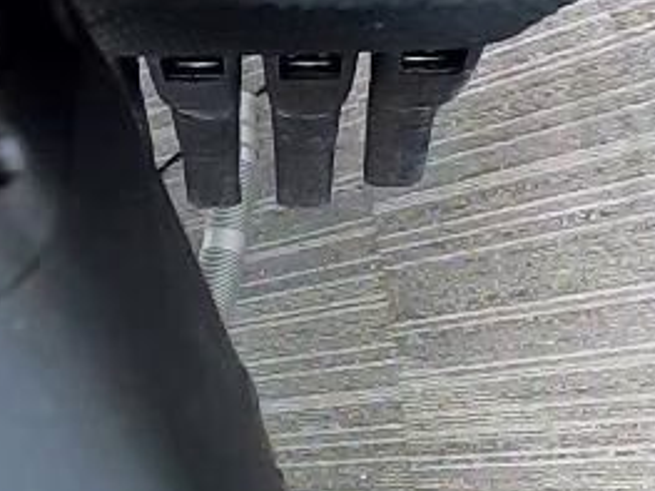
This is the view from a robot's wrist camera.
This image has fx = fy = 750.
**What's the range from the camera to the spot at pixel 327,370? A rough figure will do. Write numbers in words.**
Sixty-nine centimetres.

**Now find how far the spot at pixel 85,235 is from the spot at pixel 297,307. A rough figure will do. Write numbers in words.**
Sixty-six centimetres.

**which one is more distant the spot at pixel 412,93 or the spot at pixel 85,235**
The spot at pixel 412,93.

**Say the depth of the spot at pixel 297,307. A rough figure will do. Write numbers in words.**
Seventy-one centimetres.

**I want the one farther from the camera, the spot at pixel 320,459 or the spot at pixel 407,130.**
The spot at pixel 320,459.

**How far away from the viewer does the spot at pixel 641,76 sit? A rough figure will do. Write numbers in words.**
Sixty centimetres.

